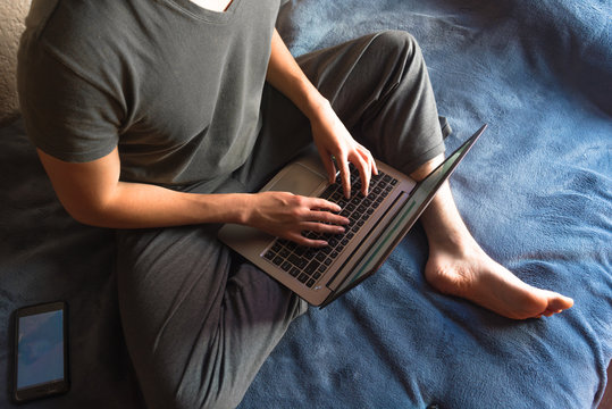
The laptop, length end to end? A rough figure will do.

about 39 cm

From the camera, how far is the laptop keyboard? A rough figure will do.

about 89 cm

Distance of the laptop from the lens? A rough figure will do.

about 90 cm

